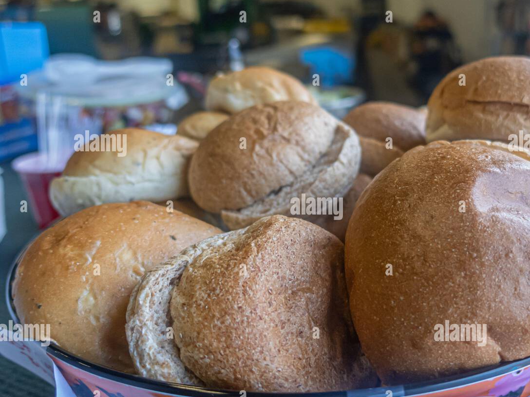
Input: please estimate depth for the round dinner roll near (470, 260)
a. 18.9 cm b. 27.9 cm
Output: b
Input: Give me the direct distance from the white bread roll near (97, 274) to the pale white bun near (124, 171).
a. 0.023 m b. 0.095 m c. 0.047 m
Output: b
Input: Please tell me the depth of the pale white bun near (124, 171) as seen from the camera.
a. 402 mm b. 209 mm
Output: a
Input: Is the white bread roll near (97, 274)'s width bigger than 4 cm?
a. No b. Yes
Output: b
